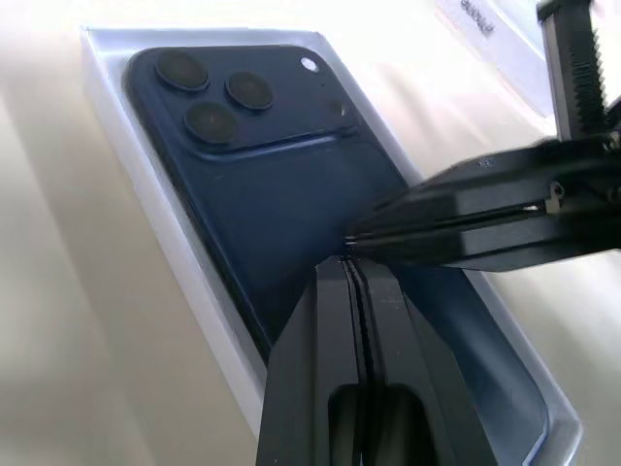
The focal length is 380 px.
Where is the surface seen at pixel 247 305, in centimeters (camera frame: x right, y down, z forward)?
(-1.5, 1.8, 9.4)

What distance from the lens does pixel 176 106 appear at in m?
0.11

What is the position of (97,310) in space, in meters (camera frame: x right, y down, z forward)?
(-0.052, 0.019, 0.092)

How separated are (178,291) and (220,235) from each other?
0.02 metres

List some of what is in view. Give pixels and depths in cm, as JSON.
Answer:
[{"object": "white box", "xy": [171, 243], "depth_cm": 10.2}, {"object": "phone", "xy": [282, 204], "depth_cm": 10.9}]

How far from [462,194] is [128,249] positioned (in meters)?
0.09

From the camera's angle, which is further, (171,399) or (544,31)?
(544,31)

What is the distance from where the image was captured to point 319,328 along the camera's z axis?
6.7cm

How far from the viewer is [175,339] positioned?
93mm

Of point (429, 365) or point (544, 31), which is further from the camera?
point (544, 31)

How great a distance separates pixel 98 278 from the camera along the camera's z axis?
9.4 centimetres

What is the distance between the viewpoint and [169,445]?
8.6cm

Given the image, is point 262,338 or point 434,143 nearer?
point 262,338

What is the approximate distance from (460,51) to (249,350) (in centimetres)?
23.9

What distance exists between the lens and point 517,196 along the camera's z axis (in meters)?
0.10

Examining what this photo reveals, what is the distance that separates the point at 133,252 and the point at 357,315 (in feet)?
0.21

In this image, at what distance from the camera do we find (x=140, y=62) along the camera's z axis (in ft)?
0.38

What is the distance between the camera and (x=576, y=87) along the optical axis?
0.12 meters
